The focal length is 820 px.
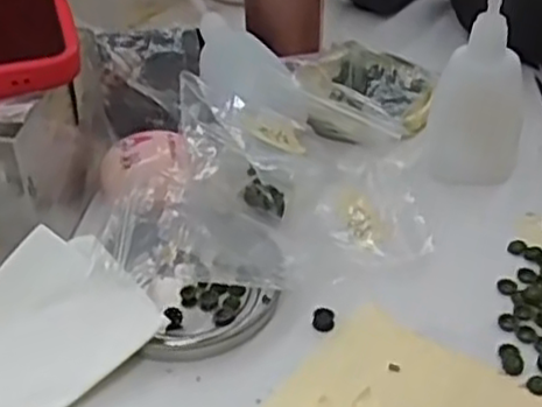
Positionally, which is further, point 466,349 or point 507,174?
point 507,174

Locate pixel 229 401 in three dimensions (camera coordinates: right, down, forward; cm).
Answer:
(-1.5, 7.2, 30.0)

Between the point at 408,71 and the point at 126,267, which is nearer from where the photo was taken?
the point at 126,267

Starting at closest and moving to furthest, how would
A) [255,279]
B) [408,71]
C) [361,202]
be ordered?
[255,279] → [361,202] → [408,71]

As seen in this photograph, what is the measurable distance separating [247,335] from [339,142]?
12.4 cm

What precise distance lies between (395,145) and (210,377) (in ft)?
0.51

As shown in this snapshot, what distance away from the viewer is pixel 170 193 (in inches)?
13.60

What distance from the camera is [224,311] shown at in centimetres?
33.1

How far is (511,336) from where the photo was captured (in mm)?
317

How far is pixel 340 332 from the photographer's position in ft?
1.05

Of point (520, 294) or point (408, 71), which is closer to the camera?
point (520, 294)

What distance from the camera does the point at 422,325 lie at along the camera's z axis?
1.061ft

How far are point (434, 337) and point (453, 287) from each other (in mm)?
26

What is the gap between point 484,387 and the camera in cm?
30.1

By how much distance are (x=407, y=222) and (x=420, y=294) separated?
0.04 m

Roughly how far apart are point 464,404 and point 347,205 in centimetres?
11.4

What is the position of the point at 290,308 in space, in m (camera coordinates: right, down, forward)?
(0.008, 0.042, 0.329)

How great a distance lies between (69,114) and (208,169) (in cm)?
6.8

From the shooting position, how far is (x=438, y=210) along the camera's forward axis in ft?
1.20

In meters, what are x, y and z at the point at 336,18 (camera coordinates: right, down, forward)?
(0.044, -0.125, 0.553)

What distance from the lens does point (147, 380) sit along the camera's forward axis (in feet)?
1.00

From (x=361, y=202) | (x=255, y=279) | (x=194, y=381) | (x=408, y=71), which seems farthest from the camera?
(x=408, y=71)

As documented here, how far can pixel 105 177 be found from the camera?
38.0 cm
